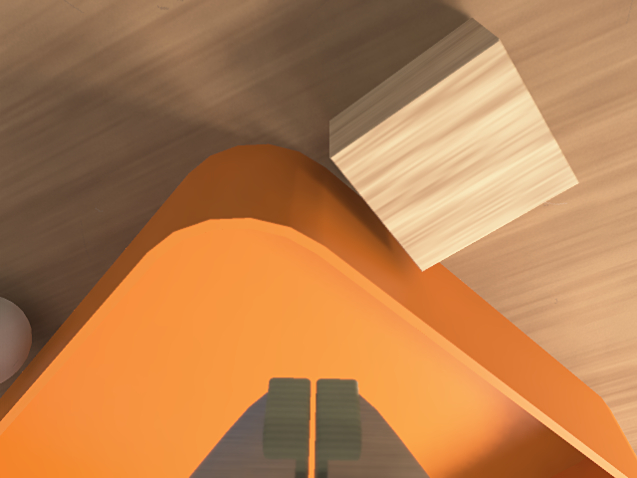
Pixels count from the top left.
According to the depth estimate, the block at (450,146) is 156 millimeters from the camera.
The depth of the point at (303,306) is 228 millimeters.
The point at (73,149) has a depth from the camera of 194 millimeters.
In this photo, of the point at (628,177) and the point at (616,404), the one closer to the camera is the point at (628,177).
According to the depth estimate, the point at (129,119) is 187 millimeters from the camera.
